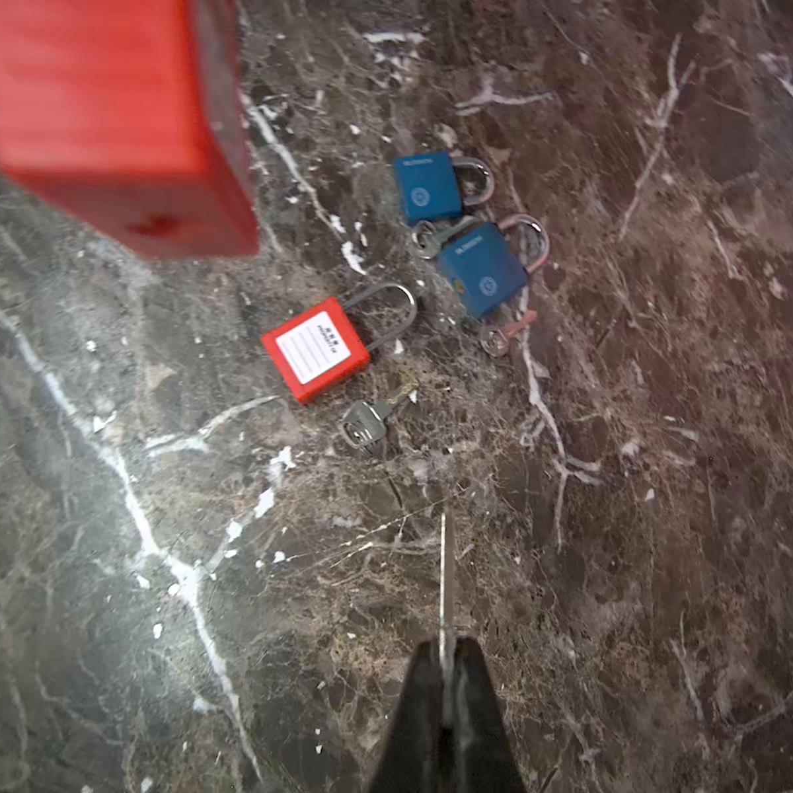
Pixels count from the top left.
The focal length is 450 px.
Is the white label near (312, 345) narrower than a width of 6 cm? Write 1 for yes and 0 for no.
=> 1
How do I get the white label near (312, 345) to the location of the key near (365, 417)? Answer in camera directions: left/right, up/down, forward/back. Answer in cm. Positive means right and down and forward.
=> (+2.5, +3.7, +1.8)
